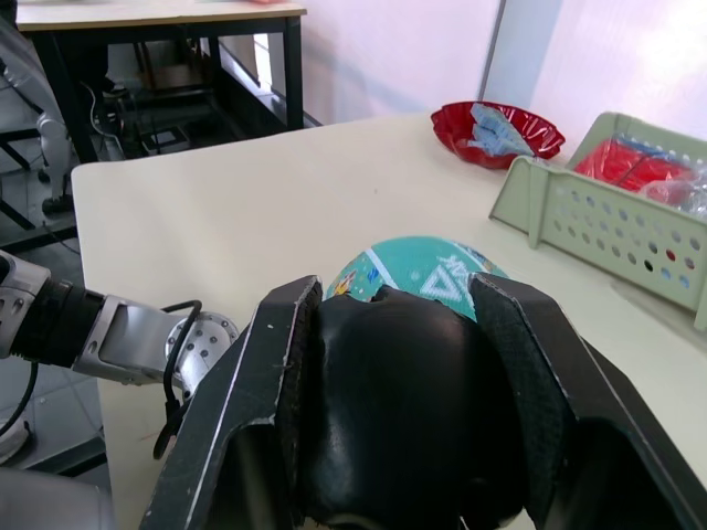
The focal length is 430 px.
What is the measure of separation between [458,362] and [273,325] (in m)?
0.032

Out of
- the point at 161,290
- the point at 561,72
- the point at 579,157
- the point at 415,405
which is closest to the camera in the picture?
the point at 415,405

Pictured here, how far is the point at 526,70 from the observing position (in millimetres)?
932

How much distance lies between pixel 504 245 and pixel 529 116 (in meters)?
0.392

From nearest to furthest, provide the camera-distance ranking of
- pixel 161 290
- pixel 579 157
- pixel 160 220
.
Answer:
pixel 161 290 → pixel 160 220 → pixel 579 157

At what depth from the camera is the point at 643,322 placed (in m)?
0.488

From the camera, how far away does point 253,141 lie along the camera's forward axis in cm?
79.4

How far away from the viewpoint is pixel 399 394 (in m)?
0.069

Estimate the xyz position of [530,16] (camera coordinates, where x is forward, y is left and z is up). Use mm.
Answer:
(892, -363, 508)

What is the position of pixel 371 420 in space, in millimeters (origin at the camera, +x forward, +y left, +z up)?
(67, -2, -25)

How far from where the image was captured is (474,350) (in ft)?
0.253

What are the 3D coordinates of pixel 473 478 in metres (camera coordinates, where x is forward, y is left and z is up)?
(0.064, -0.017, -0.033)

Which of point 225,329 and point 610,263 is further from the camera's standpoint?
point 610,263

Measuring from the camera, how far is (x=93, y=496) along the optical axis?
462 mm

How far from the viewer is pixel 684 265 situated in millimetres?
469

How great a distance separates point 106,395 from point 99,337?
0.383 ft

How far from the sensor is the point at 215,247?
1.826 feet

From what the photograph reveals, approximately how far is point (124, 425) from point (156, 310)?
0.387 ft

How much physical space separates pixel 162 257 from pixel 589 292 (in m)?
0.531

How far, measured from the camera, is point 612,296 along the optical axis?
518mm

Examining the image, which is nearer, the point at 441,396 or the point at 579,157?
the point at 441,396

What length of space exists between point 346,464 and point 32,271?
333mm

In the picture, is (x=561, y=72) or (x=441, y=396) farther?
(x=561, y=72)
